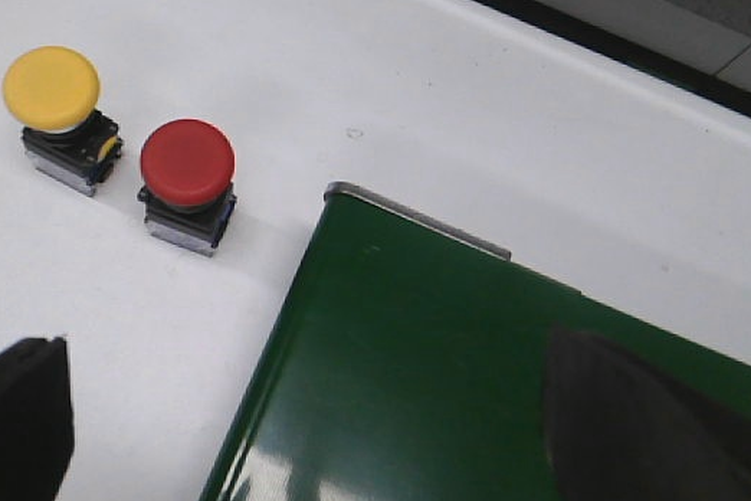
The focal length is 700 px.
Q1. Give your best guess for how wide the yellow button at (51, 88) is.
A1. 37 millimeters

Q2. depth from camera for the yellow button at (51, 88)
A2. 289 millimeters

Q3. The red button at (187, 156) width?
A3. 37 millimeters

